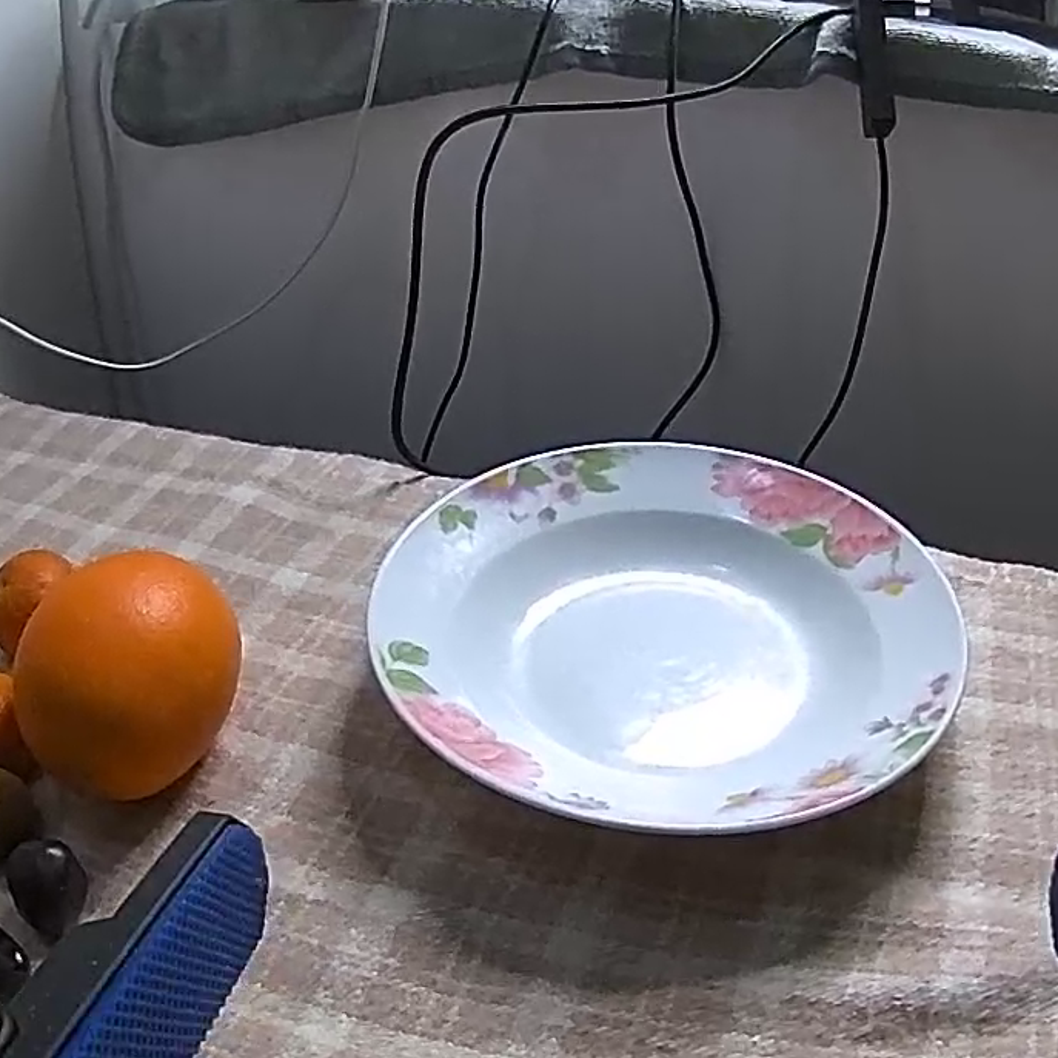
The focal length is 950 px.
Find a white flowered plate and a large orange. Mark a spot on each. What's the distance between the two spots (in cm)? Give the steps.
White flowered plate: at (622, 633), depth ~ 30.6 cm
Large orange: at (125, 667), depth ~ 21.6 cm
Difference across the image ~ 12.6 cm
Depth difference = 30.6 - 21.6 = 9.0 cm
Straight-line distance = sqrt(difference across the image**2 + depth difference**2) = sqrt(12.6**2 + 9.0**2) = 15.5 cm
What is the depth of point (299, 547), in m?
0.342
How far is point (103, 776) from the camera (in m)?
0.216
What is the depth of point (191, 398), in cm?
57.6
